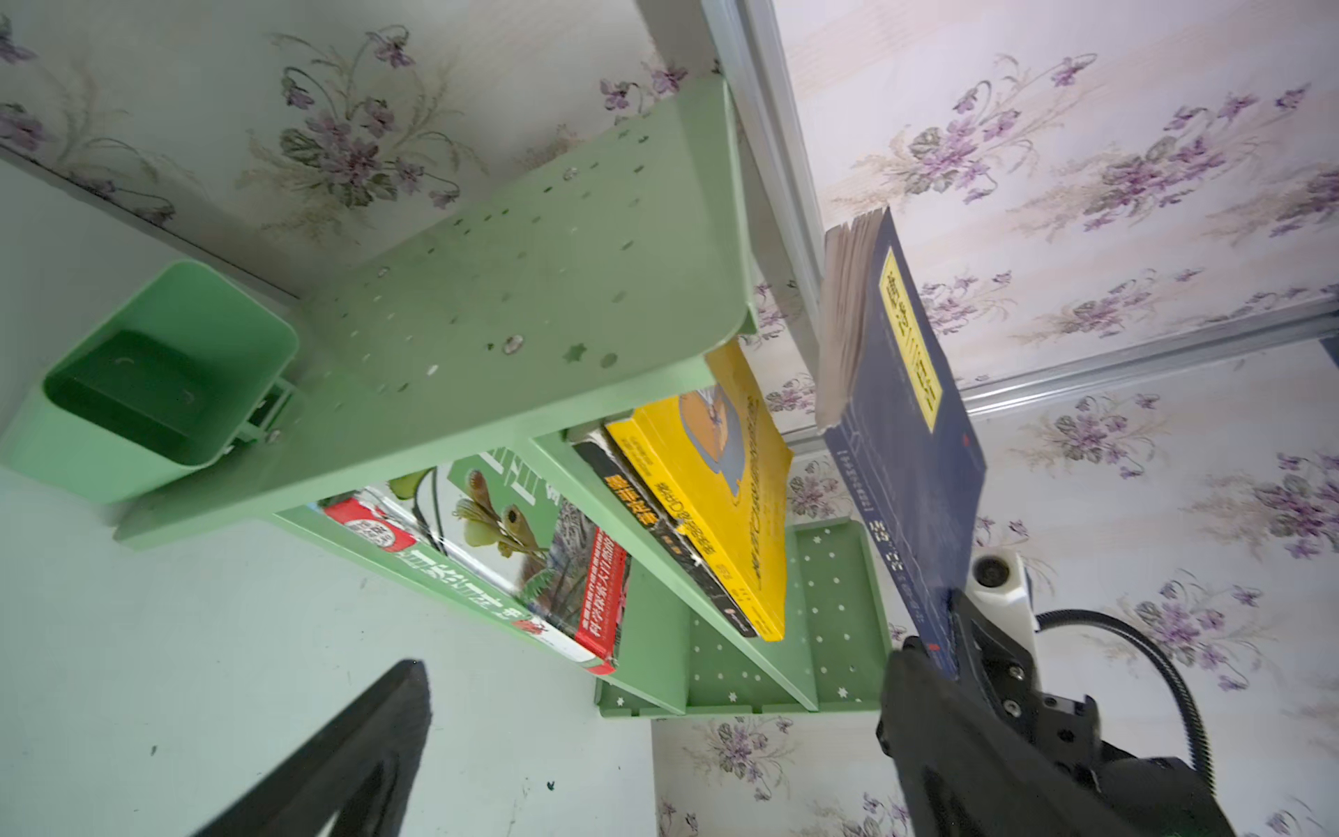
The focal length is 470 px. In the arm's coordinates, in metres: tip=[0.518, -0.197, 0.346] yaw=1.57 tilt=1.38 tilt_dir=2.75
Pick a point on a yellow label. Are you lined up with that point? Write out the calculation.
Yellow label: pixel (909, 335)
Spot straight below the gripper: (10, 751)
Error right in the picture ≈ 0.112 m
Error up in the picture ≈ 0.159 m
Picture right, in the arm's axes = (cos(yaw), sin(yaw)) = (cos(1.57), sin(1.57)) = (0.001, 1.000)
Picture up, in the arm's axes = (-sin(yaw), cos(yaw)) = (-1.000, 0.001)
Move = error right × picture right + error up × picture up = 0.112 × (0.001, 1.000) + 0.159 × (-1.000, 0.001) = (-0.159, 0.112) m
Target = tip + move = (0.518, -0.197) + (-0.159, 0.112) = (0.359, -0.085) m
Length of the move = √((-0.159)² + 0.112²) = 0.194 m
Lined up (within 0.02 m)? 0.194 ≥ 0.02, so no
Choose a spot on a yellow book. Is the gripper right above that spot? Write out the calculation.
Yellow book: pixel (704, 446)
Spot straight below the gripper: (10, 751)
Error right in the picture ≈ 0.094 m
Error up in the picture ≈ 0.118 m
Picture right, in the arm's axes = (cos(yaw), sin(yaw)) = (cos(1.57), sin(1.57)) = (0.001, 1.000)
Picture up, in the arm's axes = (-sin(yaw), cos(yaw)) = (-1.000, 0.001)
Move = error right × picture right + error up × picture up = 0.094 × (0.001, 1.000) + 0.118 × (-1.000, 0.001) = (-0.118, 0.094) m
Target = tip + move = (0.518, -0.197) + (-0.118, 0.094) = (0.400, -0.103) m
Length of the move = √((-0.118)² + 0.094²) = 0.151 m
Lined up (within 0.02 m)? 0.151 ≥ 0.02, so no
